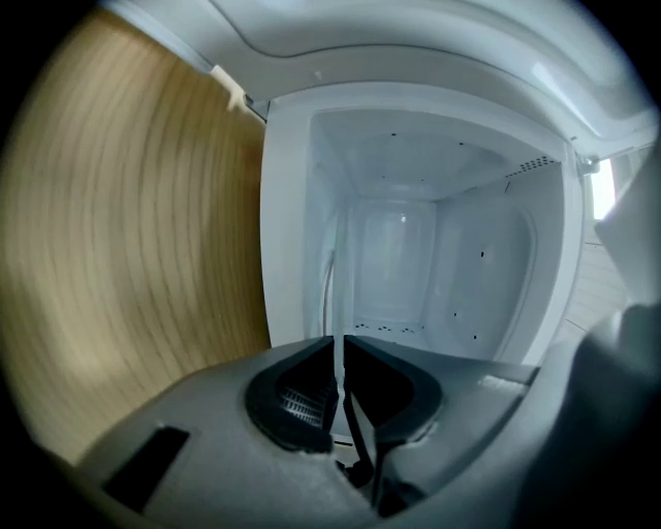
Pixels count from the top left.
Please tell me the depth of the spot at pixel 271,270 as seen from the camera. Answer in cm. I'd say 8.2 cm.
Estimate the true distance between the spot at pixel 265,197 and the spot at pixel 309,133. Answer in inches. Around 1.6 in, point to point.
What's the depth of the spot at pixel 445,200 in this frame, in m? Roughly 0.250 m from the viewpoint.
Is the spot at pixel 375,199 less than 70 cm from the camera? Yes
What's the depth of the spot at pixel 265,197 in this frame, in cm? It's roughly 7.4 cm from the lens.
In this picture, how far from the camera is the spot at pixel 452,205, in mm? Approximately 229 mm.
